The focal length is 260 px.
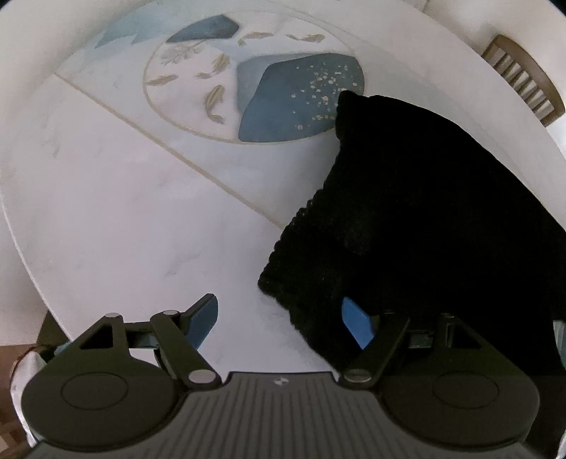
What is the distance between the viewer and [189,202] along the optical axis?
213 millimetres

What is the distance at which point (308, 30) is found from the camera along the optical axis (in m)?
0.300

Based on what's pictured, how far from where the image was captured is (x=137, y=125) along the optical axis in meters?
0.228

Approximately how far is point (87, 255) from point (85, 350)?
6.90 inches

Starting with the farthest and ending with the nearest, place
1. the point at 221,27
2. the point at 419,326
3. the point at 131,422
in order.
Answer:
1. the point at 221,27
2. the point at 419,326
3. the point at 131,422

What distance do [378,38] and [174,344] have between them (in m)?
0.478

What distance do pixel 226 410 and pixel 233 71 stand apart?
0.314 meters

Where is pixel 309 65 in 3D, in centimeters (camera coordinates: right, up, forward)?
(3.0, 21.1, 27.5)

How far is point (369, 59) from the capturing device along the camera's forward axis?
29.7cm

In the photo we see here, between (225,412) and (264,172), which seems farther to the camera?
(264,172)

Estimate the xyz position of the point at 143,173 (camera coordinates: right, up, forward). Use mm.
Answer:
(-130, 59, 215)

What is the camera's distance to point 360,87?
27.4 cm

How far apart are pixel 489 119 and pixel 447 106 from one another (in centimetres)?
11.3

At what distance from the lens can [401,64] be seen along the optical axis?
308mm

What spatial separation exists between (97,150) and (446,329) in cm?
31.5

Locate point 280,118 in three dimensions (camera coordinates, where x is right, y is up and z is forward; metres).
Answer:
(-0.004, 0.119, 0.246)

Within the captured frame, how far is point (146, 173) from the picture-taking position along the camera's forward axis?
0.707 feet

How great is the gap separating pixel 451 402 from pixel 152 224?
0.740 feet

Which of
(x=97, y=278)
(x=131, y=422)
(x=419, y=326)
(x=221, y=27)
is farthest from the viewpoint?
(x=221, y=27)

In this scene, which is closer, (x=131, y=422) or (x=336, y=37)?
(x=131, y=422)

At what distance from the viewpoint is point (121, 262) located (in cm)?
19.3

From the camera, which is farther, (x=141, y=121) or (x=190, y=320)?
(x=141, y=121)

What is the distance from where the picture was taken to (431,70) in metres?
0.321
